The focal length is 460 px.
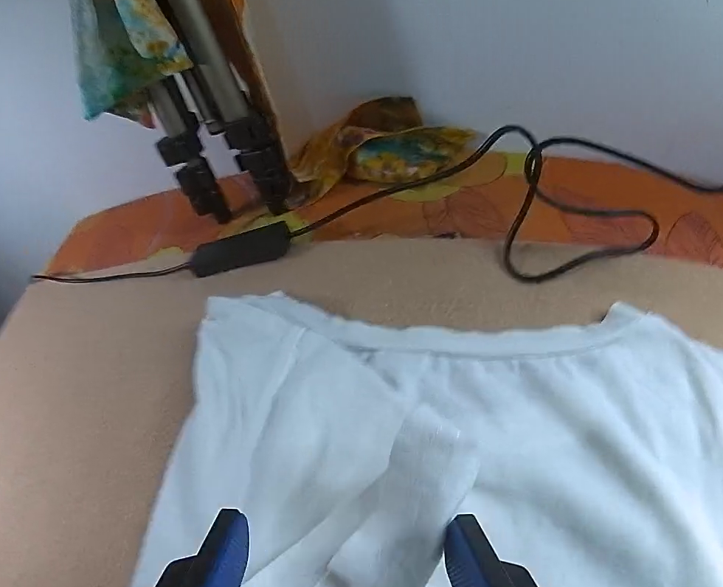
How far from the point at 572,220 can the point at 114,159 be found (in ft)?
1.282

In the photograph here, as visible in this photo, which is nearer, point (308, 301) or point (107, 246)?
point (308, 301)

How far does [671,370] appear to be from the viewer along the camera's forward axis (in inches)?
5.90

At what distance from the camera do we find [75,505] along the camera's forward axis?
0.606 feet

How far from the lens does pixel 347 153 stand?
0.286 meters

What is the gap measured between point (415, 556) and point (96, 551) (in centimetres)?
15.8

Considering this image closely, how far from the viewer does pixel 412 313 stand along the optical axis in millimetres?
207

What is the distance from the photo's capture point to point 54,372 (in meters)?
0.268

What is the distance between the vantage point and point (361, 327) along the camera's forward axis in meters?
0.205

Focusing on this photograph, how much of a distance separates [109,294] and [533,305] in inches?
11.34

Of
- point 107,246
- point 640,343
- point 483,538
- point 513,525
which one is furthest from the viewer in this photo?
point 107,246

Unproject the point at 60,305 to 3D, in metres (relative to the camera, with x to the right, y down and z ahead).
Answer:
(-0.256, -0.003, 0.330)

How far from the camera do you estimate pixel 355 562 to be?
0.376 feet

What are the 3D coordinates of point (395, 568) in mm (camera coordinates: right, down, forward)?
(10, 77, 111)

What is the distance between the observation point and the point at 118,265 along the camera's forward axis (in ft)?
1.093

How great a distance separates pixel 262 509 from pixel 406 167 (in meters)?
0.211

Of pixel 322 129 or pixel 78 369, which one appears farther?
pixel 322 129

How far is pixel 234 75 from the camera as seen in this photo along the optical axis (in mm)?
235

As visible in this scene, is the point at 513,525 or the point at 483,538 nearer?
the point at 483,538

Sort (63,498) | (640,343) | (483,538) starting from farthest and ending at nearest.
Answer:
(63,498) → (640,343) → (483,538)

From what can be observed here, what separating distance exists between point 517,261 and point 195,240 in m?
0.222

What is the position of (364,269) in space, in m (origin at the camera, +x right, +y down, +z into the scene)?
(0.002, -0.012, 0.235)

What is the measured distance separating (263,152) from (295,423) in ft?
0.546
